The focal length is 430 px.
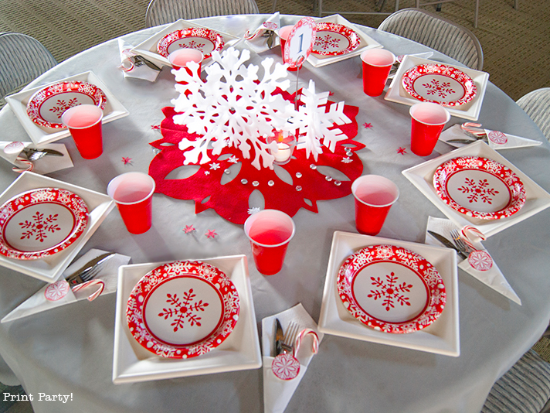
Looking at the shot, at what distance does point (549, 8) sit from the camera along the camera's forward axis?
3.67 meters

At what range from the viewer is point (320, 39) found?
5.27ft

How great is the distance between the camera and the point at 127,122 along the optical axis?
4.24ft

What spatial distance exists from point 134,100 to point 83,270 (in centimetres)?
67

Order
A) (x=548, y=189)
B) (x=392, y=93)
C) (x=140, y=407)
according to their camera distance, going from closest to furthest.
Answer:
(x=140, y=407), (x=548, y=189), (x=392, y=93)

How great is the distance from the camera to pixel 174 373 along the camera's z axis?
743 millimetres

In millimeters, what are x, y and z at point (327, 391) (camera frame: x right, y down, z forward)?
(95, 332, 768)

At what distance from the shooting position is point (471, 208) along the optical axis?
1062mm

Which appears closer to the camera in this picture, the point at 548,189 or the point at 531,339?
the point at 531,339

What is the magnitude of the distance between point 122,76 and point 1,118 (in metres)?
0.40

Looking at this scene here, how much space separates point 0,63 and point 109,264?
3.57 ft

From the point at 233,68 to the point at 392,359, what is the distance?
2.61 feet

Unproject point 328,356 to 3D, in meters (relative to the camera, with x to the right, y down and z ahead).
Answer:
(0.10, 0.28, 0.81)

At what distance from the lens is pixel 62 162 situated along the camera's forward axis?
114 centimetres

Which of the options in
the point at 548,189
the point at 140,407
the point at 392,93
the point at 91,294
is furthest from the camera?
the point at 392,93

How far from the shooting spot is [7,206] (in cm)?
99

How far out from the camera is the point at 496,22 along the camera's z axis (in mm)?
3493

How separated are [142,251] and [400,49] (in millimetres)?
1195

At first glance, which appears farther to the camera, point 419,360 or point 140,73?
point 140,73

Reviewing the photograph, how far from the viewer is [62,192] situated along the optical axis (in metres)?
1.03

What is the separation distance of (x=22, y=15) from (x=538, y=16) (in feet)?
13.8

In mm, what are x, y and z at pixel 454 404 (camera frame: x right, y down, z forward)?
(332, 365, 799)

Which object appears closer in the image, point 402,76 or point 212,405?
point 212,405
